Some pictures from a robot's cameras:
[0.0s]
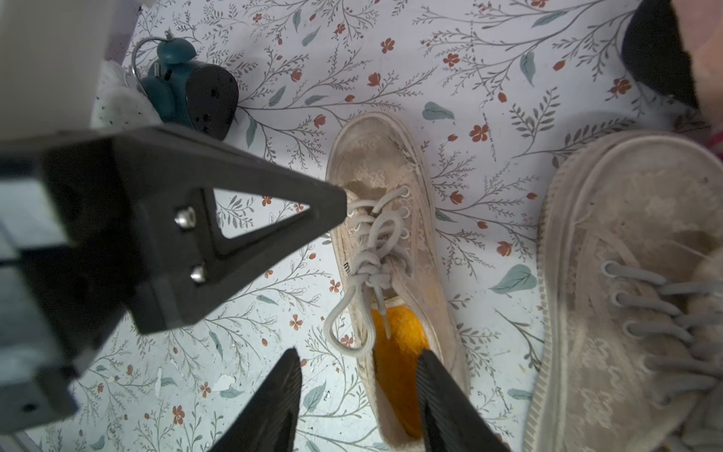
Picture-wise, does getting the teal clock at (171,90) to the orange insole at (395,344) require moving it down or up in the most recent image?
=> down
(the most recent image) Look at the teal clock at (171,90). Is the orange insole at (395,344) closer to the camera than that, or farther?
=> closer
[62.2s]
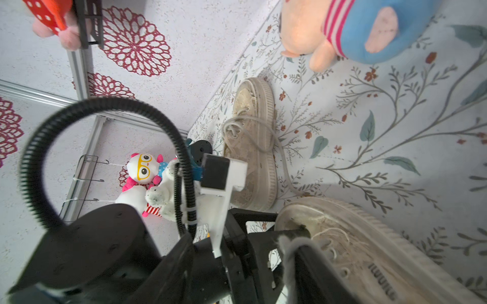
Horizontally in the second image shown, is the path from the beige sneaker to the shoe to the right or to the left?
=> right
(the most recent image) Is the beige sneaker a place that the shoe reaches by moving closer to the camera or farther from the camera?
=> farther
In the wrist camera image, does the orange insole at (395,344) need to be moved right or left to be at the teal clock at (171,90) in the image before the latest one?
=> left
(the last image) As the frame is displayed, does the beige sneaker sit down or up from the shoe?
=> up
